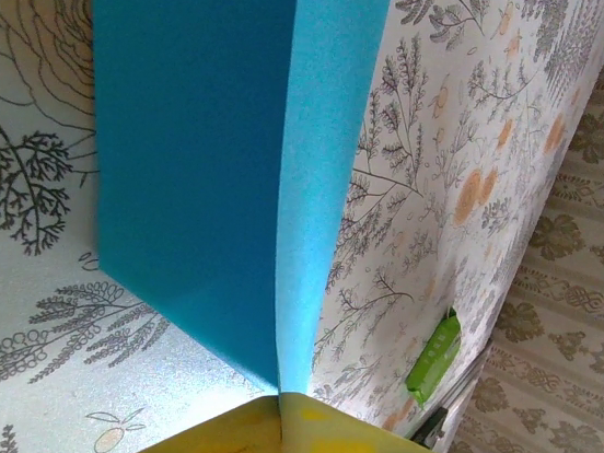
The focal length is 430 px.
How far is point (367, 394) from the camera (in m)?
0.28
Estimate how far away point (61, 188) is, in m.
0.08
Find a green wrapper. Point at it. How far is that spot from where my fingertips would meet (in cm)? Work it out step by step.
Where the fingertips would meet: at (282, 416), depth ≈ 9.4 cm
Green wrapper: at (441, 349), depth ≈ 34.7 cm
Ahead = object depth - fingertip depth = 34.7 - 9.4 = 25.3 cm
Right of the fingertips ≈ 13.5 cm
Down from the fingertips ≈ 3.9 cm
Straight-line distance = √(ahead² + right² + down²) = √(25.3² + 13.5² + 3.9²) = 28.9 cm
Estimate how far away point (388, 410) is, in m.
0.34
